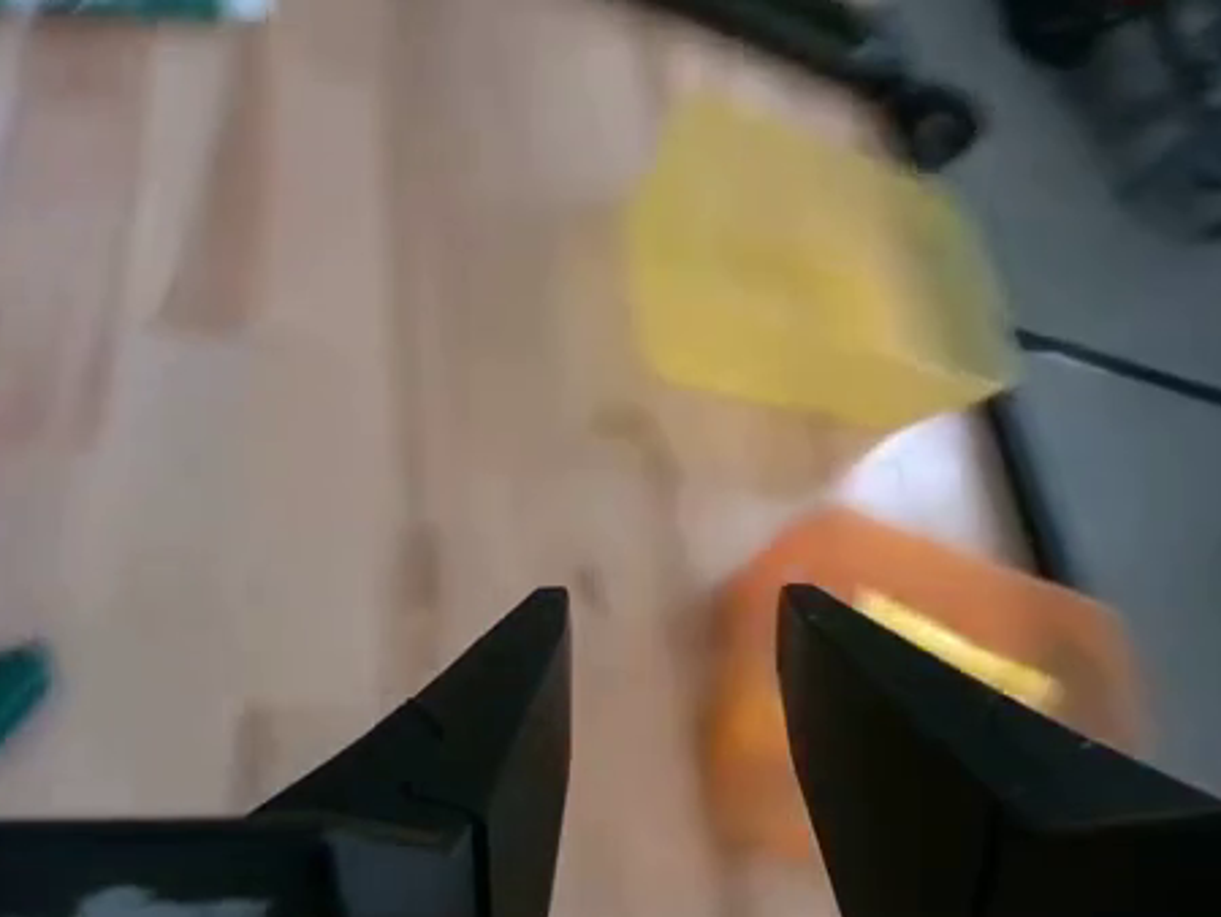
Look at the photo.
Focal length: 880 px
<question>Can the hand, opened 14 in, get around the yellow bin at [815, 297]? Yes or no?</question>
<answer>Yes</answer>
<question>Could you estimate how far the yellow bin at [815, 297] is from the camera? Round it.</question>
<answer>49 cm</answer>
